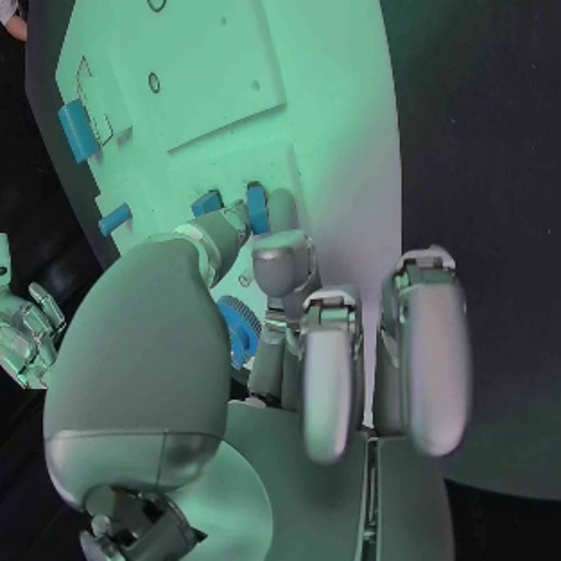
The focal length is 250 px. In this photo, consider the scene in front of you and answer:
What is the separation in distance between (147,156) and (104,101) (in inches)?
2.28

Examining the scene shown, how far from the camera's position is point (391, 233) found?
117mm

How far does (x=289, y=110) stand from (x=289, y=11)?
3.8cm

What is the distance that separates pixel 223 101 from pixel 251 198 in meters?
0.046

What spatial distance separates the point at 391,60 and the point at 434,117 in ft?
0.082

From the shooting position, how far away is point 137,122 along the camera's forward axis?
16.6cm

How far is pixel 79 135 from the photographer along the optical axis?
191mm

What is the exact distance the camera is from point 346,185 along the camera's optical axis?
116mm

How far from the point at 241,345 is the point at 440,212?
0.183 metres

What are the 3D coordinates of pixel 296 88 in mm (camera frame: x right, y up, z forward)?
(10, 72, 100)

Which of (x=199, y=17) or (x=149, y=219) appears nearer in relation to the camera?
(x=199, y=17)

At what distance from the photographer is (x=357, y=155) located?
105mm

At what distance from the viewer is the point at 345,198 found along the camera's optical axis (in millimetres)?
120

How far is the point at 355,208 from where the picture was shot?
12.0 centimetres

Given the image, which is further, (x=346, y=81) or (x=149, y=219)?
(x=149, y=219)

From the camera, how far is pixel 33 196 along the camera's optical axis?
0.690m

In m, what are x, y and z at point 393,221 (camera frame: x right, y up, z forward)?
(0.057, 0.023, 0.113)

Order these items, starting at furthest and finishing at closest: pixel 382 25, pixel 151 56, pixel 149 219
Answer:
pixel 149 219, pixel 151 56, pixel 382 25

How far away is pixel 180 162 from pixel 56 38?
27.2 cm

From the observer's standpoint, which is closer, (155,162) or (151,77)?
(151,77)

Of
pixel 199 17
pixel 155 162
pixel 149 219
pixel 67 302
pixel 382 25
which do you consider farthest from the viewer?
pixel 67 302

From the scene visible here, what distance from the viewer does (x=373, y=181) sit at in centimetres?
10.8

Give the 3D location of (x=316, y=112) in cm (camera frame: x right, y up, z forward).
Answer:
(1.9, 6.3, 10.3)
